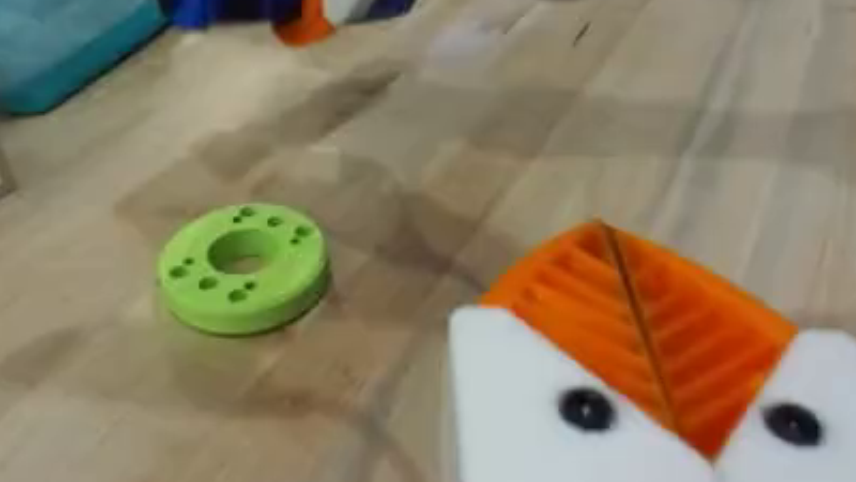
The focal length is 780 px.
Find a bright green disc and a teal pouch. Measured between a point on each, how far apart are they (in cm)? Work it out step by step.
Bright green disc: pixel (242, 260), depth ≈ 43.6 cm
Teal pouch: pixel (43, 18), depth ≈ 57.1 cm
Difference across the image ≈ 24.5 cm
Depth difference = 57.1 − 43.6 = 13.5 cm
Distance = √(difference across the image² + depth difference²) = √(24.5² + 13.5²) = 28.0 cm
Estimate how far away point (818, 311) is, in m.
0.407
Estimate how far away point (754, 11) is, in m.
0.706
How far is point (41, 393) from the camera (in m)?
0.367
